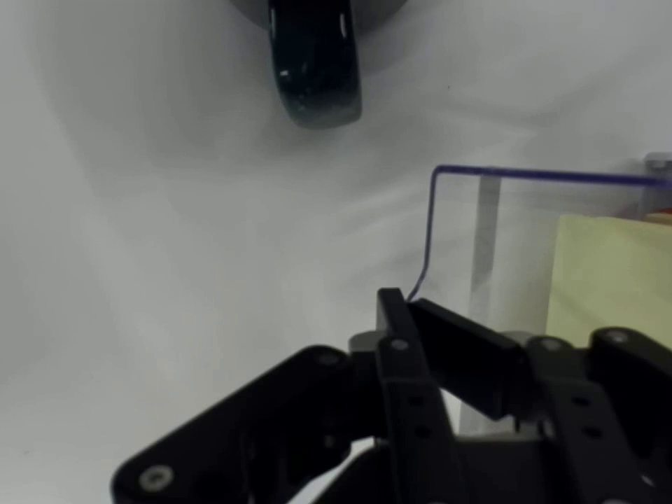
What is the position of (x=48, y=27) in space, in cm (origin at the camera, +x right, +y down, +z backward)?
(-12.7, -9.9, -22.3)

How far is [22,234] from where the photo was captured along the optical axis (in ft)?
0.801

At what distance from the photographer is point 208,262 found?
0.242 meters

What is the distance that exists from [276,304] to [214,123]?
88 mm

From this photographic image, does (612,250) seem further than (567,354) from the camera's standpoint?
Yes

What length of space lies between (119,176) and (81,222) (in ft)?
0.099

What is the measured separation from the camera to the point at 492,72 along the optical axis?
21.8 centimetres

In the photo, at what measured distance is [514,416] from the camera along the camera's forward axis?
0.308ft

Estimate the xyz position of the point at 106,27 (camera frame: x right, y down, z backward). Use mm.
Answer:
(-101, -98, -222)

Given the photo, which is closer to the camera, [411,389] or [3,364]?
[411,389]

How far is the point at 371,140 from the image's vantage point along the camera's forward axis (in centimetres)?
22.6

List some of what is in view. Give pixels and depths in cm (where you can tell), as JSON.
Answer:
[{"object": "dark mug", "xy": [316, 70], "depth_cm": 14.6}, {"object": "clear box", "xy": [485, 239]}]

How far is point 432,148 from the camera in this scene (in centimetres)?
22.6

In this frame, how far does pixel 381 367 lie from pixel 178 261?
0.154 metres

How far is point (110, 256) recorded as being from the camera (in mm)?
244

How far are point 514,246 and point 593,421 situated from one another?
0.497 ft

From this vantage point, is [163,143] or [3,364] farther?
[3,364]

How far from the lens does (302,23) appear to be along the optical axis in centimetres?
14.2
